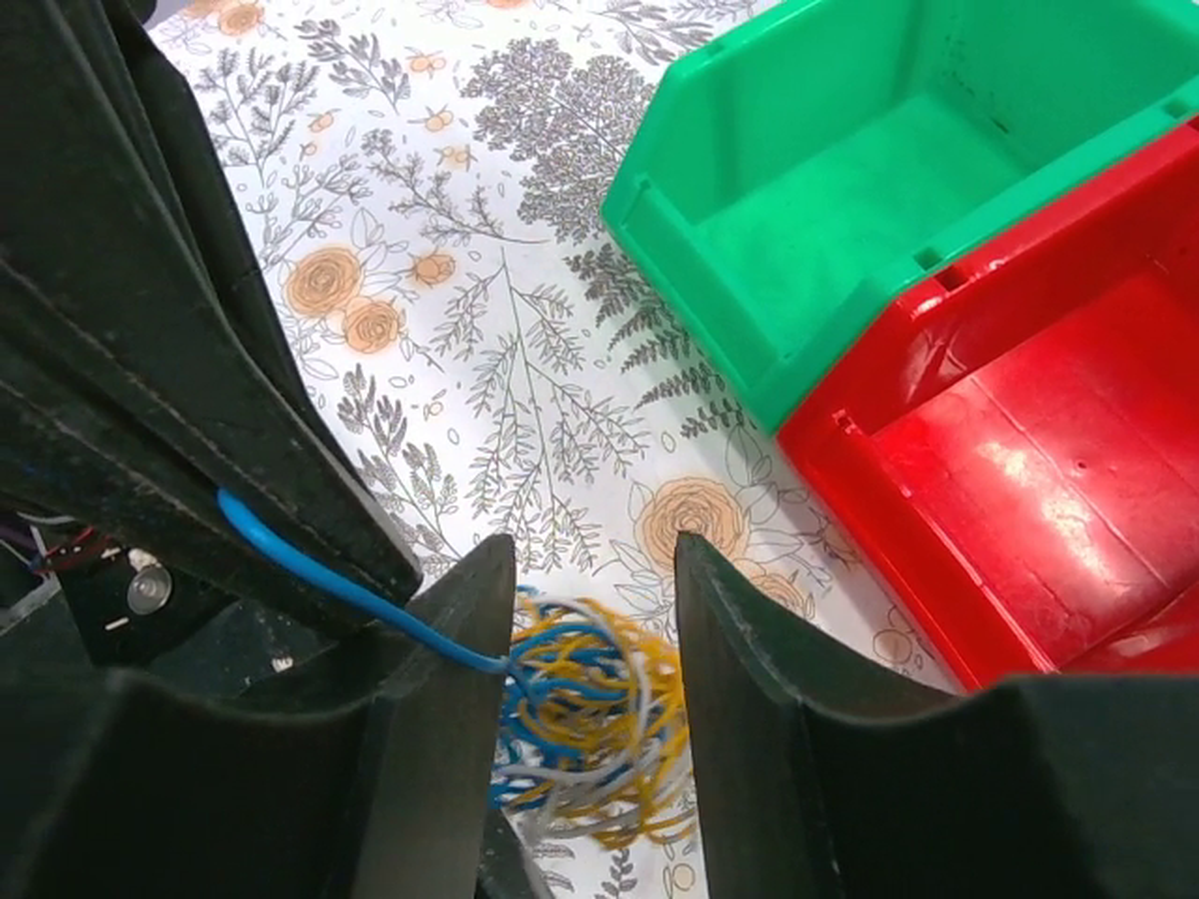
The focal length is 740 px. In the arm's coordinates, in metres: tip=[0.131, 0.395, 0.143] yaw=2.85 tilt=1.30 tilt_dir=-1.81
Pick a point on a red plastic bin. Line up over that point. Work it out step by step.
Red plastic bin: pixel (1001, 441)
Where the gripper would land: (661, 653)
Offset right in the picture ≈ 0.127 m
Offset up in the picture ≈ 0.071 m
Picture right, in the arm's axes = (cos(yaw), sin(yaw)) = (cos(2.85), sin(2.85)) = (-0.958, 0.287)
Picture up, in the arm's axes = (-sin(yaw), cos(yaw)) = (-0.287, -0.958)
Move = offset right × picture right + offset up × picture up = 0.127 × (-0.958, 0.287) + 0.071 × (-0.287, -0.958) = (-0.142, -0.032) m
Target = tip + move = (0.131, 0.395) + (-0.142, -0.032) = (-0.011, 0.363) m
Length of the move = √((-0.142)² + (-0.032)²) = 0.146 m
Lined up already (within 0.02 m)? 0.146 ≥ 0.02, so no
